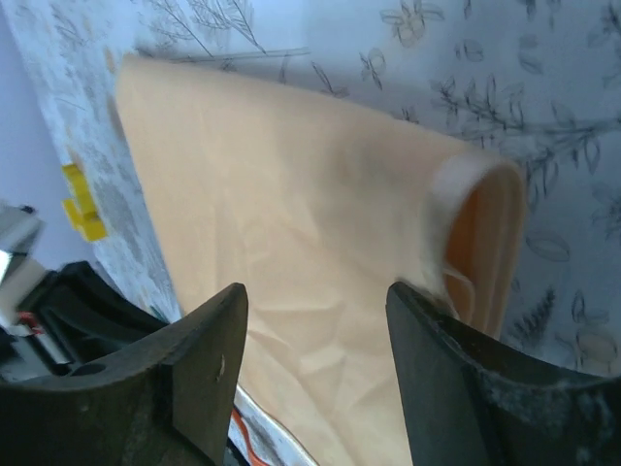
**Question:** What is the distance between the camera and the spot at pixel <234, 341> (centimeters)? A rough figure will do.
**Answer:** 13

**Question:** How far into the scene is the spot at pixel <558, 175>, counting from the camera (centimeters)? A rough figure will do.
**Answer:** 9

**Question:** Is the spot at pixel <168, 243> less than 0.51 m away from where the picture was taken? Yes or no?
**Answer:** Yes.

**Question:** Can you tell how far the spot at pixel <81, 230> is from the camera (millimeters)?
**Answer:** 596

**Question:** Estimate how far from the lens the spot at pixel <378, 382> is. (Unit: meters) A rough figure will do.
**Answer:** 0.18

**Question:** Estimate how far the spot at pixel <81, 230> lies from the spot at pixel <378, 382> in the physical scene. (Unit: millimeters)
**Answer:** 550

